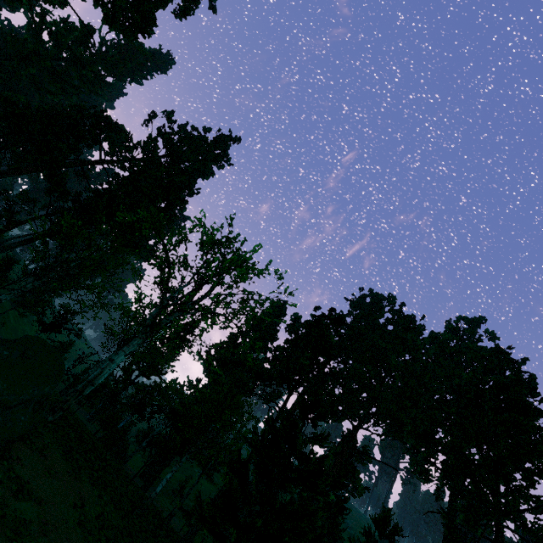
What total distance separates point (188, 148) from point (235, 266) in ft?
82.4

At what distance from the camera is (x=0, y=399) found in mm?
13852

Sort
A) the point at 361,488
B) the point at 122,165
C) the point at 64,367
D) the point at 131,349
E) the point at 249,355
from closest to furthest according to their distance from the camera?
1. the point at 64,367
2. the point at 131,349
3. the point at 249,355
4. the point at 122,165
5. the point at 361,488

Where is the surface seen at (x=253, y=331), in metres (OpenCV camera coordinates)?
(-4.06, 13.31, 60.41)

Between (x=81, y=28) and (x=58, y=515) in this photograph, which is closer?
(x=58, y=515)

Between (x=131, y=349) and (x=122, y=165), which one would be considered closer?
(x=131, y=349)

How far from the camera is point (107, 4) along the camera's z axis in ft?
78.3

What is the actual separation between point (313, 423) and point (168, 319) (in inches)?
592

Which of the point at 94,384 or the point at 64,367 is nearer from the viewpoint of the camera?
the point at 64,367

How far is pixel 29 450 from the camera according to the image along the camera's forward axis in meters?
15.2

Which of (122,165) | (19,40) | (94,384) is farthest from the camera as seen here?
(19,40)

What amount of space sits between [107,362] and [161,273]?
7993 mm

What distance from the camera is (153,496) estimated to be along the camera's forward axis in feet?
61.8

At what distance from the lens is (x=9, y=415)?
14.0 meters

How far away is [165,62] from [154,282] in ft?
243

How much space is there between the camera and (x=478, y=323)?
190 feet

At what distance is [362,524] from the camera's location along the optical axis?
73.2m

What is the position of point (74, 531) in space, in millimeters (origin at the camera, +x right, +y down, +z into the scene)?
(-9678, 12758, 13320)

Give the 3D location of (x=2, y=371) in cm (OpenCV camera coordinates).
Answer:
(-1456, 539, 1467)

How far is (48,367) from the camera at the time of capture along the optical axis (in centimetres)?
1723

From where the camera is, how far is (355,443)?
43.8 metres

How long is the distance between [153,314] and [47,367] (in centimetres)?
827

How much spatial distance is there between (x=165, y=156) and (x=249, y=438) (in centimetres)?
4076
